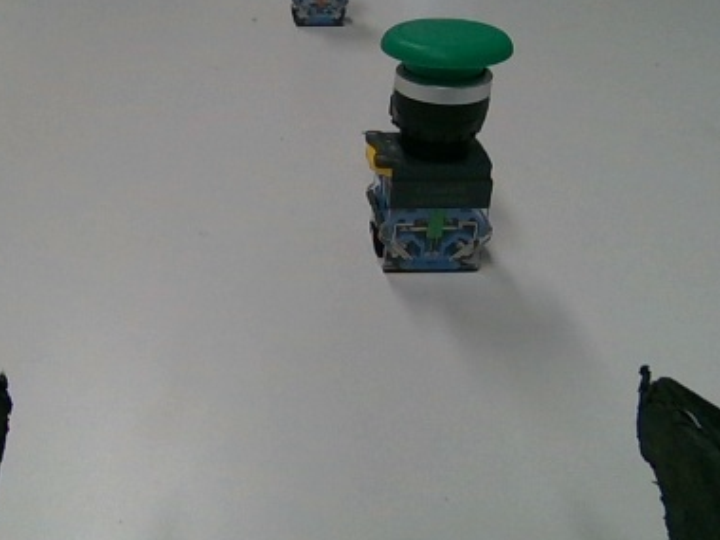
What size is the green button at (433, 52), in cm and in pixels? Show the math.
Physical size ≈ 3.6 cm
Endpoints: (385, 52), (512, 52)
Apparent size = 512 − 385 = 127 px
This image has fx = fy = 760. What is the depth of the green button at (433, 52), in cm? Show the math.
Distance = focal length × physical size ÷ apparent size = 760 × 3.6 ÷ 127 = 21.5 cm
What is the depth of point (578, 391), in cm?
21.0
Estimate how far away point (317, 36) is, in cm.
47.9
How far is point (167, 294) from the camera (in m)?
0.250
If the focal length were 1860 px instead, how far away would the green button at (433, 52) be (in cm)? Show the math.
Distance = focal length × physical size ÷ apparent size = 1860 × 3.6 ÷ 127 = 52.7 cm
